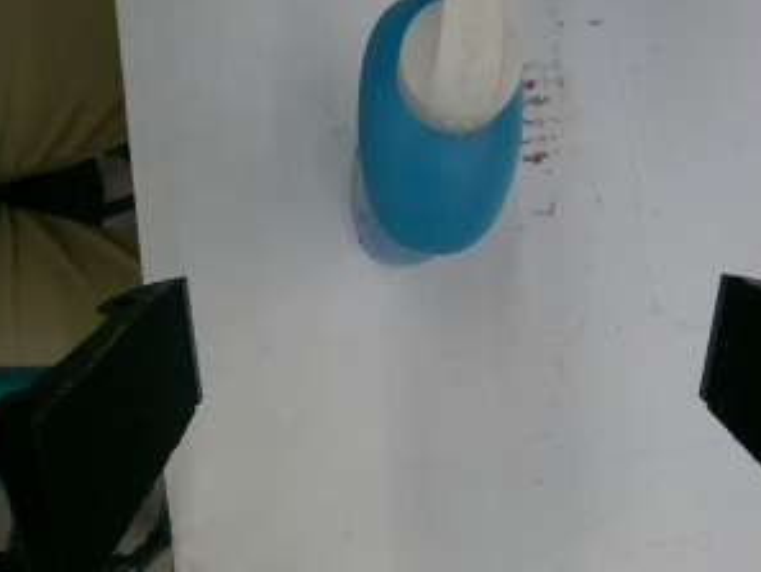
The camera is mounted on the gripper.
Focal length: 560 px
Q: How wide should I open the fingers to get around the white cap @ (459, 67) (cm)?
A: It measures about 3.2 centimeters.
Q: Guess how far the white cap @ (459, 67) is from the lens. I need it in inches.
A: It's 5.5 inches away.
